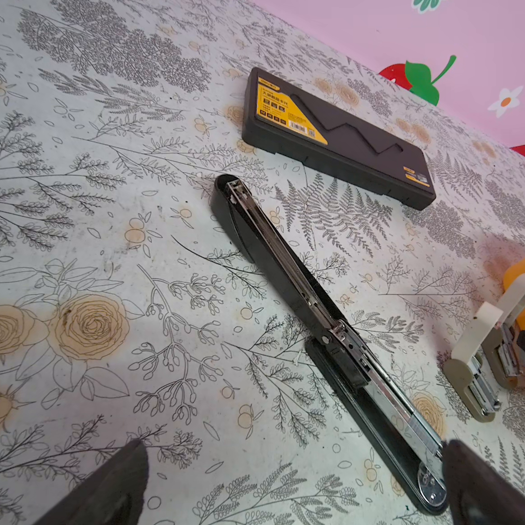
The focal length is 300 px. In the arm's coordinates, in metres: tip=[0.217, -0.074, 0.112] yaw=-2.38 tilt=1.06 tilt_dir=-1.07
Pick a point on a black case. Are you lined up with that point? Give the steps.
Black case: at (365, 156)
Where the gripper would land if it went straight down: (218, 467)
Error right in the image ≈ 0.126 m
Error up in the image ≈ 0.292 m
Image right, in the arm's axes = (cos(yaw), sin(yaw)) = (cos(-2.38), sin(-2.38)) = (-0.724, -0.690)
Image up, in the arm's axes = (-sin(yaw), cos(yaw)) = (0.690, -0.724)
Move = error right · image right + error up · image up = 0.126 · (-0.724, -0.690) + 0.292 · (0.690, -0.724) = (0.110, -0.298) m
Target = tip + move = (0.217, -0.074) + (0.110, -0.298) = (0.327, -0.372) m
Length of the move = √(0.110² + (-0.298)²) = 0.318 m
Lined up (within 0.02 m)? 0.318 ≥ 0.02, so no
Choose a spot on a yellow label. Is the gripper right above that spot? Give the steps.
Yellow label: at (275, 105)
Where the gripper would land if it went straight down: (218, 467)
Error right in the image ≈ 0.013 m
Error up in the image ≈ 0.301 m
Image right, in the arm's axes = (cos(yaw), sin(yaw)) = (cos(-2.38), sin(-2.38)) = (-0.724, -0.690)
Image up, in the arm's axes = (-sin(yaw), cos(yaw)) = (0.690, -0.724)
Move = error right · image right + error up · image up = 0.013 · (-0.724, -0.690) + 0.301 · (0.690, -0.724) = (0.198, -0.227) m
Target = tip + move = (0.217, -0.074) + (0.198, -0.227) = (0.415, -0.301) m
Length of the move = √(0.198² + (-0.227)²) = 0.301 m
Lined up (within 0.02 m)? 0.301 ≥ 0.02, so no
